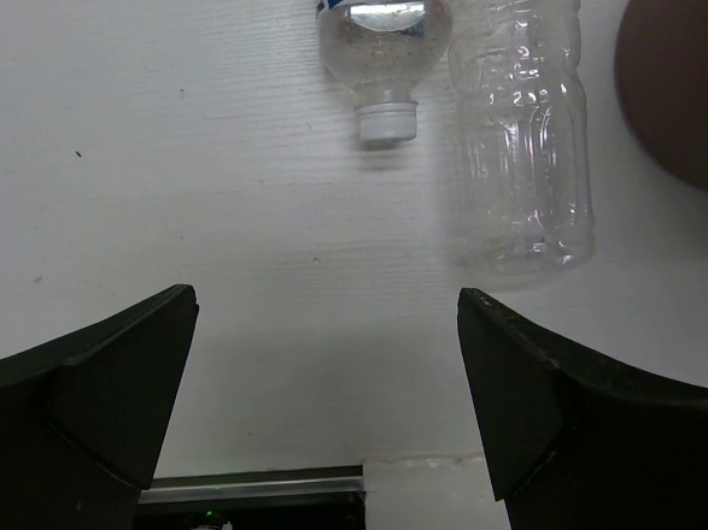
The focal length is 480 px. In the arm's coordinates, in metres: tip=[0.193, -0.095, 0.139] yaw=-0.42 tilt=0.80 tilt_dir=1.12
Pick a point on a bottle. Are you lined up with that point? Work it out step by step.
Bottle: pixel (382, 6)
Where the gripper would land if lowered vertically: (327, 253)
Error right in the picture ~ 0.026 m
Error up in the picture ~ 0.116 m
Picture right, in the arm's axes = (cos(yaw), sin(yaw)) = (cos(-0.42), sin(-0.42)) = (0.913, -0.408)
Picture up, in the arm's axes = (-sin(yaw), cos(yaw)) = (0.408, 0.913)
Move = error right * picture right + error up * picture up = 0.026 * (0.913, -0.408) + 0.116 * (0.408, 0.913) = (0.071, 0.095) m
Goal = tip + move = (0.193, -0.095) + (0.071, 0.095) = (0.264, 0.000) m
Distance to move = sqrt(0.071**2 + 0.095**2) = 0.119 m
Lined up (within 0.02 m)? 0.119 >= 0.02, so no
